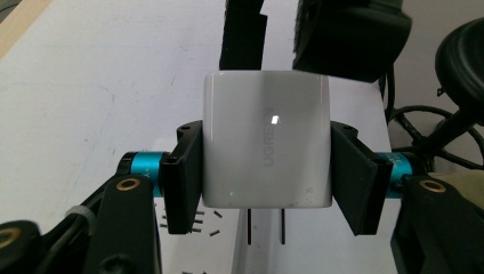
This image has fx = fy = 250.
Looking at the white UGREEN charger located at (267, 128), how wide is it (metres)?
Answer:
0.040 metres
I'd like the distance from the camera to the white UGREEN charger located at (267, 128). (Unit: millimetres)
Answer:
78 millimetres
